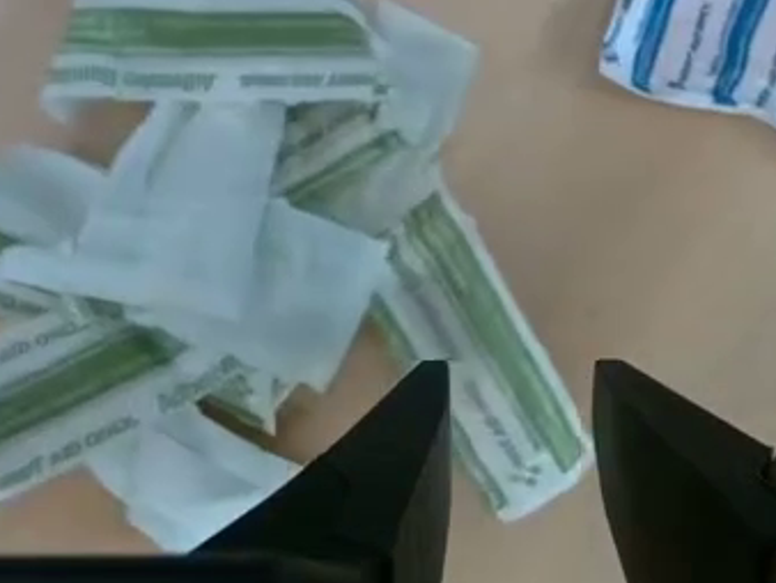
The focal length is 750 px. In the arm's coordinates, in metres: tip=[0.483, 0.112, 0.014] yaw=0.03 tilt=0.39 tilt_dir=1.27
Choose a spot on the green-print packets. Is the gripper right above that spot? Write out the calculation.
Green-print packets: at (198, 301)
Where the gripper would land: (524, 386)
Gap right in the image ≈ -0.048 m
Gap up in the image ≈ 0.014 m
Image right, in the arm's axes = (cos(yaw), sin(yaw)) = (cos(0.03), sin(0.03)) = (1.000, 0.030)
Image up, in the arm's axes = (-sin(yaw), cos(yaw)) = (-0.030, 1.000)
Move = gap right × image right + gap up × image up = -0.048 × (1.000, 0.030) + 0.014 × (-0.030, 1.000) = (-0.048, 0.013) m
Goal = tip + move = (0.483, 0.112) + (-0.048, 0.013) = (0.435, 0.125) m
Length of the move = √((-0.048)² + 0.013²) = 0.050 m
Lined up (within 0.02 m)? 0.050 ≥ 0.02, so no
